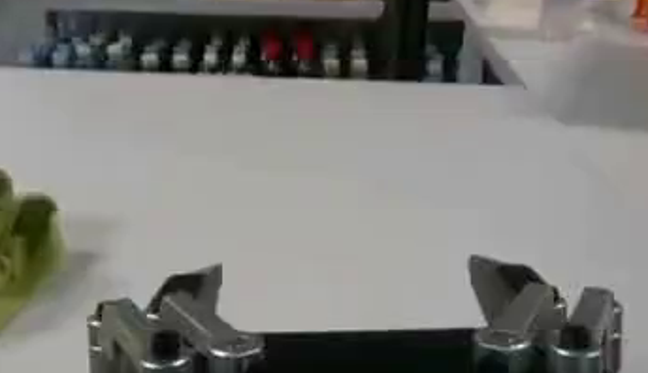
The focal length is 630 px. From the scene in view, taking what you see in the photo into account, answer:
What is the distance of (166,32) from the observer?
1.627 m

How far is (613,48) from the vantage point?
919 mm

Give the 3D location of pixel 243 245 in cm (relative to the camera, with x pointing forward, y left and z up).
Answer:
(44.2, 5.6, -4.1)

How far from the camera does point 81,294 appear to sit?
391mm

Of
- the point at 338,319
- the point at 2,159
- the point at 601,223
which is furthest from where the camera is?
the point at 2,159

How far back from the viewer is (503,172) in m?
0.548

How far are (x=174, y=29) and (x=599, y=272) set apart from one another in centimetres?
141.9

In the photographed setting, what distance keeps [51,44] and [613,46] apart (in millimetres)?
1298

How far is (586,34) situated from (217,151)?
0.697m

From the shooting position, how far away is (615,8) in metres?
1.161

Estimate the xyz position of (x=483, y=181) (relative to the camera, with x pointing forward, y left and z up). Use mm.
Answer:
(533, -137, 5)

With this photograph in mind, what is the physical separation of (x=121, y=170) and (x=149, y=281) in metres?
0.160

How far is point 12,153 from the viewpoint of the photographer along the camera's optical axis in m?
0.557

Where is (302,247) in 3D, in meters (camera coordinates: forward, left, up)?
(0.441, 0.015, -0.042)

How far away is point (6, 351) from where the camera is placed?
1.142 ft

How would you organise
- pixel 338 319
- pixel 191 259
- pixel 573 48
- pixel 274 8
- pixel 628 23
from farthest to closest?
pixel 274 8 → pixel 628 23 → pixel 573 48 → pixel 191 259 → pixel 338 319

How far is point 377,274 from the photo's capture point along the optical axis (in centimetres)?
41.6

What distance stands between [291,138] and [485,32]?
514 mm

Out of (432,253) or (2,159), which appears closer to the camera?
(432,253)

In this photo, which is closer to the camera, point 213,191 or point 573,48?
point 213,191

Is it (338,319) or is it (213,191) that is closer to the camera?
(338,319)

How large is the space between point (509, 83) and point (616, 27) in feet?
1.202

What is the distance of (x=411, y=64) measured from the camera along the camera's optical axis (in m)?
1.372
